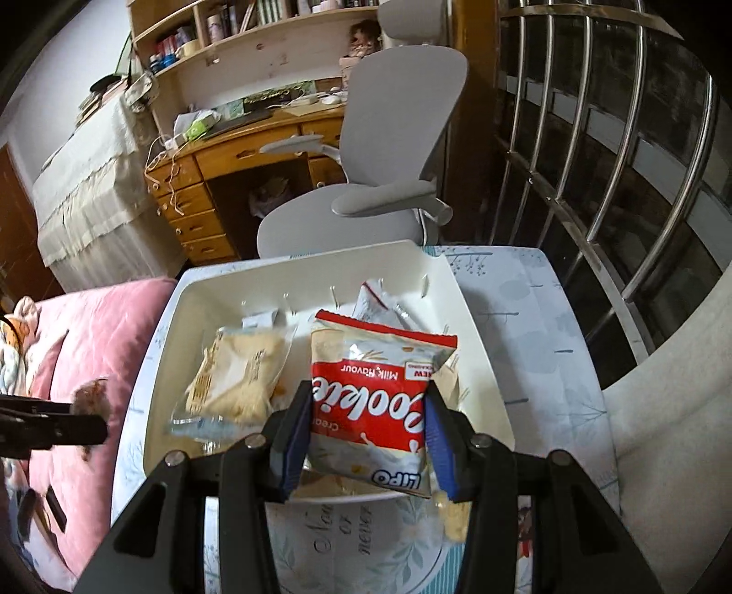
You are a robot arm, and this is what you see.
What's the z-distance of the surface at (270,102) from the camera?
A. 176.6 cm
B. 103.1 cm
B
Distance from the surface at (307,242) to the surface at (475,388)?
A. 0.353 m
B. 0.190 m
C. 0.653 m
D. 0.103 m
C
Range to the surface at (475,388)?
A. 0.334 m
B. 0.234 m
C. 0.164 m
B
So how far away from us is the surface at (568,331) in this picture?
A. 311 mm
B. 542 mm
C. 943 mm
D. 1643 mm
A
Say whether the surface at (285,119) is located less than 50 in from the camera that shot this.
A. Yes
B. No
A
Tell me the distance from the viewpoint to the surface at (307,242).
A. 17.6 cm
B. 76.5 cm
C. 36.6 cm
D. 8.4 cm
B
